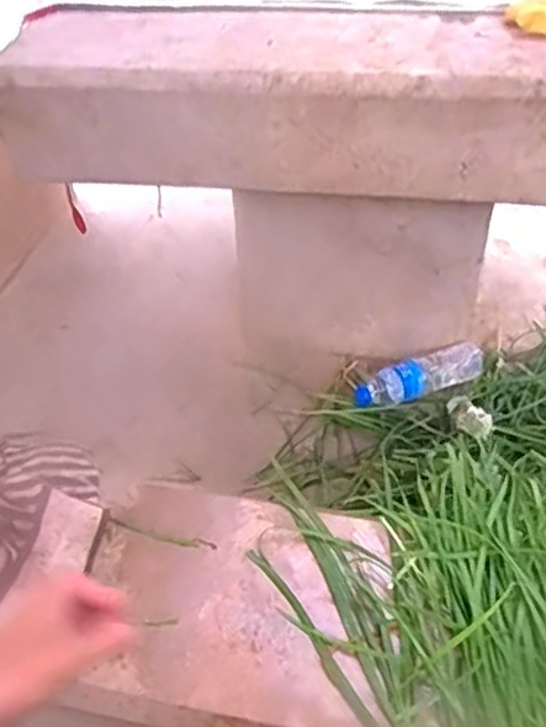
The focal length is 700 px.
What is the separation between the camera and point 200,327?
155.2 cm

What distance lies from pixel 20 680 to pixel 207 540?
0.325 meters

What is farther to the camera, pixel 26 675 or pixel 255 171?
pixel 255 171

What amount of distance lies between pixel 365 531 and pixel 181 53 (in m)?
0.596

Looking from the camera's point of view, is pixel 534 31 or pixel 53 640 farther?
pixel 534 31

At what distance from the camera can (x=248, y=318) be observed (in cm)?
149.2

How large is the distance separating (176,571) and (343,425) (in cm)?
60.6

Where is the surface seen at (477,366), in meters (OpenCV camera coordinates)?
(0.356, 0.018, 1.282)

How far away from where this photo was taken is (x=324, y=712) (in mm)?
543

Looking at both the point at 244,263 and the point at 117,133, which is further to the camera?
the point at 244,263

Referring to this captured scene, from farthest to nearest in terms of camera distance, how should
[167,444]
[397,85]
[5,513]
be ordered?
[167,444] > [397,85] > [5,513]

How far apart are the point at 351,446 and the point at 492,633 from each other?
629 millimetres

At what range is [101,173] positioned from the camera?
940 mm

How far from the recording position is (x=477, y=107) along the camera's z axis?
82.0cm

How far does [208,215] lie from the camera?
72.17 inches

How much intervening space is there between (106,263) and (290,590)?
4.230 ft

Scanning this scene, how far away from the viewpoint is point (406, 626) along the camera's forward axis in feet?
1.943

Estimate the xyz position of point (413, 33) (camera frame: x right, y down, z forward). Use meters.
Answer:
(0.157, -0.357, 0.919)

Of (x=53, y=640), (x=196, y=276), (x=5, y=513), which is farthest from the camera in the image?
(x=196, y=276)

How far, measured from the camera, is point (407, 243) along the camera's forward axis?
1.160 metres

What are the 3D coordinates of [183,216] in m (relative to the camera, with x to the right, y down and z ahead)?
(-0.227, -0.340, 1.868)

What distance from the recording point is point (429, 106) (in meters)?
0.827

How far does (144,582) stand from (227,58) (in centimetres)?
58.2
